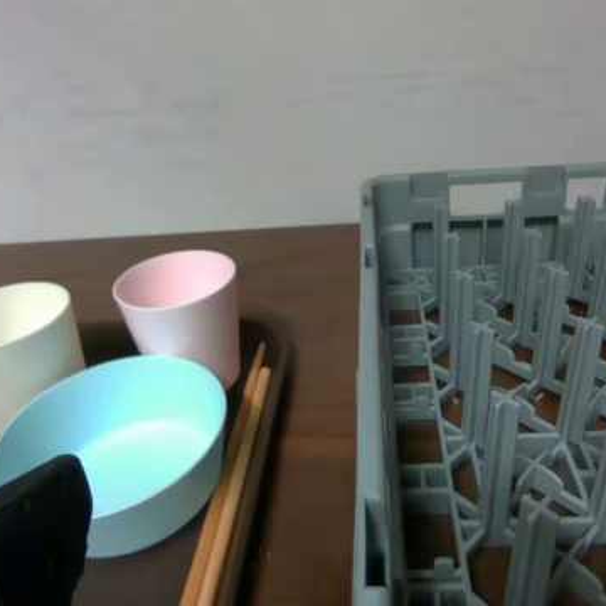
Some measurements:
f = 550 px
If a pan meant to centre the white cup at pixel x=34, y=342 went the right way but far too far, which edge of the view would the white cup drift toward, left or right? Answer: Right
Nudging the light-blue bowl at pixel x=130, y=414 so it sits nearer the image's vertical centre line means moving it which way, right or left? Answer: Right
